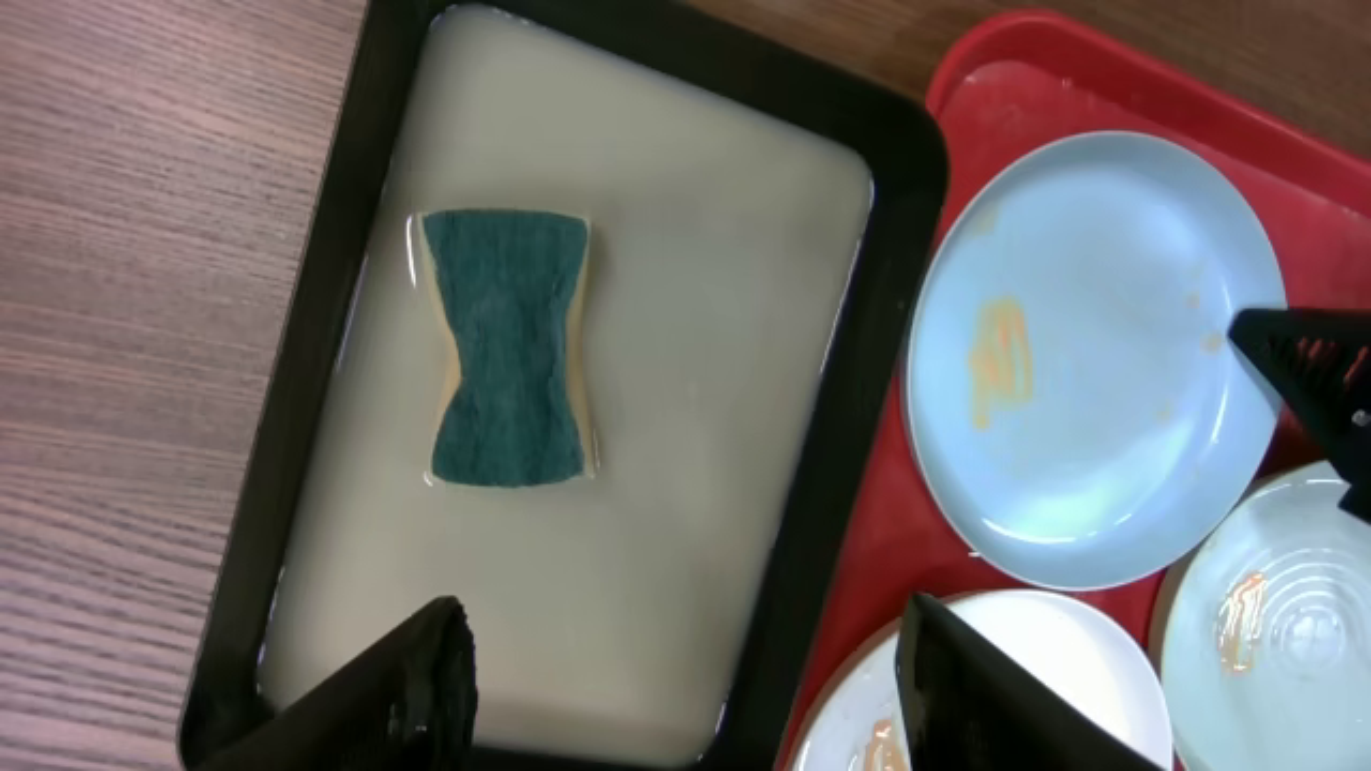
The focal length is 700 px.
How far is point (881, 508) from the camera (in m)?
0.28
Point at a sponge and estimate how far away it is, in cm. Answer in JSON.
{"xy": [508, 350], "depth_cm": 21.8}
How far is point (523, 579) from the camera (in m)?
0.25
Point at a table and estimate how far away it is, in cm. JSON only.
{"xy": [148, 255], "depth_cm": 22.0}
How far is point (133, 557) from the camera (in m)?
0.23
